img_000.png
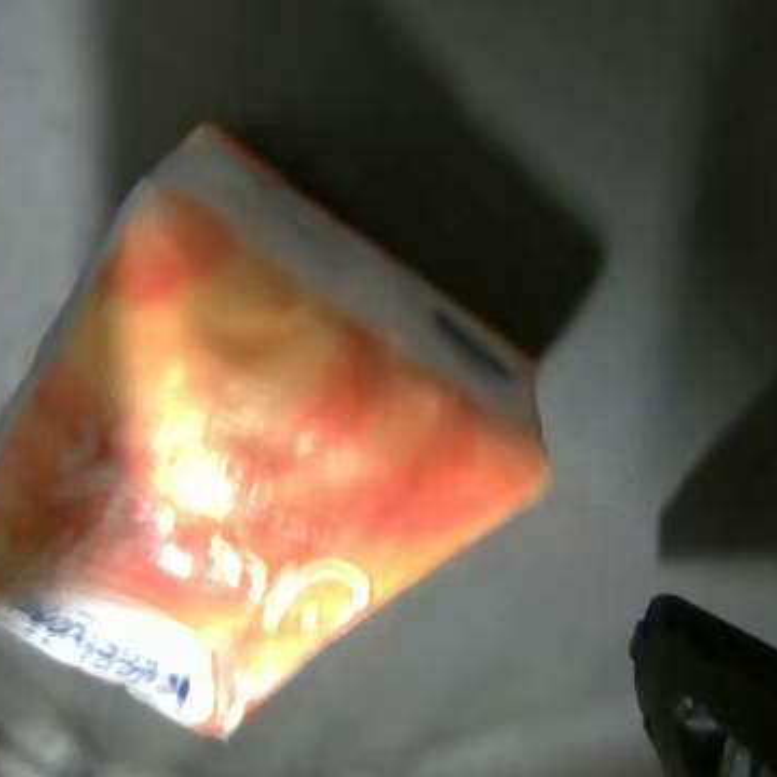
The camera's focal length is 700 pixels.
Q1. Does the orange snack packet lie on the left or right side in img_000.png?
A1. Left

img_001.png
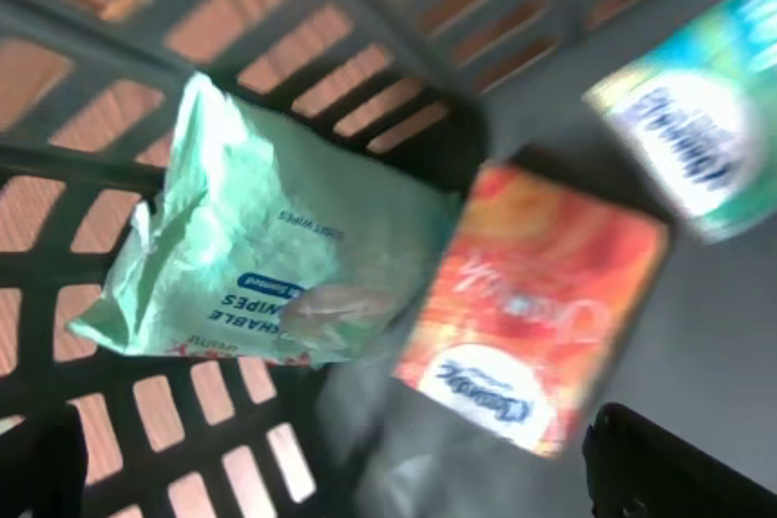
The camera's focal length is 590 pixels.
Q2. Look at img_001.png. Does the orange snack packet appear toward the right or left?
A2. Right

